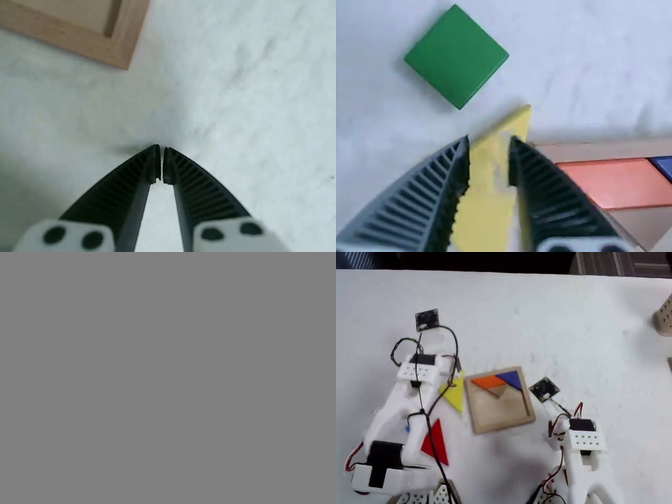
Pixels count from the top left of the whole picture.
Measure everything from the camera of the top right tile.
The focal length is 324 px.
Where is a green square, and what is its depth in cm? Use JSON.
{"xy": [457, 55], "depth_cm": 14.6}
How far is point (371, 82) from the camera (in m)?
0.149
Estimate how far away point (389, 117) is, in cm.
15.1
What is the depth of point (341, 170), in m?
0.150
